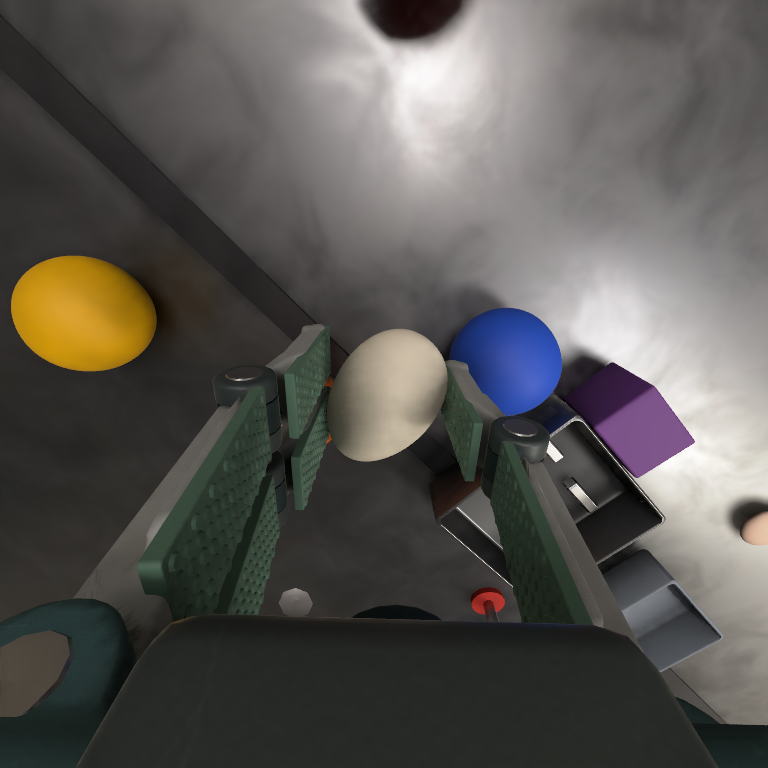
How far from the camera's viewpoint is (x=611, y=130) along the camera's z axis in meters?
0.20

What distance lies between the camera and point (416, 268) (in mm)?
231

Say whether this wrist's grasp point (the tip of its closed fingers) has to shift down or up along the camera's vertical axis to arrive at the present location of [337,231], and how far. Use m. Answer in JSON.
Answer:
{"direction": "up", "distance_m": 0.102}

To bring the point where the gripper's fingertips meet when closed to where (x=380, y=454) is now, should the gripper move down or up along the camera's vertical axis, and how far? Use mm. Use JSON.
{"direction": "down", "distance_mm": 26}

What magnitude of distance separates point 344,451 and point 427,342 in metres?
0.07

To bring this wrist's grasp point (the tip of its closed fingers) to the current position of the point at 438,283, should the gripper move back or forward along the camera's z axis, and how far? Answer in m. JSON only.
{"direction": "forward", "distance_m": 0.059}

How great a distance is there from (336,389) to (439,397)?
4.9cm

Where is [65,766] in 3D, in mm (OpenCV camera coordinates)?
(-28, 33, 31)

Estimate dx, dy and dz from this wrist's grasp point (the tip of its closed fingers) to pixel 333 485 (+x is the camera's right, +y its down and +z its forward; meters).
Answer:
(-0.042, 0.076, 0.123)

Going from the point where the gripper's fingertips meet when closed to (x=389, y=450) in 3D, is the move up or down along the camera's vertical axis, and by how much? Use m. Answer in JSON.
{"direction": "down", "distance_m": 0.023}

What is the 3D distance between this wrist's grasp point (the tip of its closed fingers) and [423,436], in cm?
10.9

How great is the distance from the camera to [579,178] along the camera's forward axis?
0.691ft

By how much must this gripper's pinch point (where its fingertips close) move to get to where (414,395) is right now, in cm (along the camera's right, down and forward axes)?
(1.3, -0.3, -2.0)

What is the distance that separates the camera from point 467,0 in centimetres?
18.0

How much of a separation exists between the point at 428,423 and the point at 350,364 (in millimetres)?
46

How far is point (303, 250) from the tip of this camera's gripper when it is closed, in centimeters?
11.7

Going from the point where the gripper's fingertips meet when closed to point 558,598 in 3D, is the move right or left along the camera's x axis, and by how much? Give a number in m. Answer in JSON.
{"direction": "right", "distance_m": 0.033}

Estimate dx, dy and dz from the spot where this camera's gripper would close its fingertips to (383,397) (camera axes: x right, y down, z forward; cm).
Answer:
(-0.1, -0.2, -2.2)

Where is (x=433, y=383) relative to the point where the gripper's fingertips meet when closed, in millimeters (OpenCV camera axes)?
(22, -8, -15)

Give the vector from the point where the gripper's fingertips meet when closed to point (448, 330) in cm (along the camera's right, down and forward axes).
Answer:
(4.4, -4.4, 7.1)
